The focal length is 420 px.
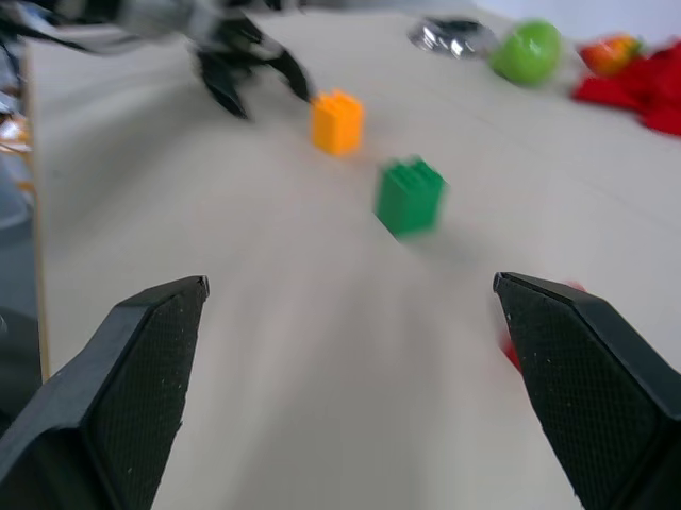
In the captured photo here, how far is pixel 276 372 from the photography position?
0.657ft

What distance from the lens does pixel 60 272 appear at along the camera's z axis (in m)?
0.247

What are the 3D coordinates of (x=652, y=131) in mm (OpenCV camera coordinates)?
(337, -129, 440)

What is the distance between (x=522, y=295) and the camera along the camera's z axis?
9.1 centimetres

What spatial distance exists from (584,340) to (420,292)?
17.5 centimetres

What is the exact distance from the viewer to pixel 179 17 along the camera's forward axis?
0.340 metres

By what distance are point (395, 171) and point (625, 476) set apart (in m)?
0.229

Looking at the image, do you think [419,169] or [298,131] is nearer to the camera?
[419,169]

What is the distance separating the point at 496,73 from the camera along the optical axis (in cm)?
54.2

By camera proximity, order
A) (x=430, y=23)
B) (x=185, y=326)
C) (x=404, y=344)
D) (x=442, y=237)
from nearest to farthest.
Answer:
(x=185, y=326), (x=404, y=344), (x=442, y=237), (x=430, y=23)

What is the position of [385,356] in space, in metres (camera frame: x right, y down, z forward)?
(0.025, 0.052, 0.210)

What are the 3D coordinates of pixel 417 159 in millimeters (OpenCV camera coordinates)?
(55, -62, 279)

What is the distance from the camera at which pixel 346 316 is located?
0.228 meters

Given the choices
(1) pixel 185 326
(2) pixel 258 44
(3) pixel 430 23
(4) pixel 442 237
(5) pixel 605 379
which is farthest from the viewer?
(3) pixel 430 23

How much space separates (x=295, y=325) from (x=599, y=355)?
0.170 metres

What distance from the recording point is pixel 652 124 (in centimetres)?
44.5

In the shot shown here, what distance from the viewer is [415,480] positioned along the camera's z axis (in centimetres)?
16.2

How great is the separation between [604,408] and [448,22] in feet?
2.235

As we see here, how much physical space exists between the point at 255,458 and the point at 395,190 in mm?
177

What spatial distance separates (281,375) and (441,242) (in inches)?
5.51

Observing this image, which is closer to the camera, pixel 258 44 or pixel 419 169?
pixel 419 169

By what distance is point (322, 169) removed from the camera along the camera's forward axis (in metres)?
0.339

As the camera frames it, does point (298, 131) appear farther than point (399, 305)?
Yes
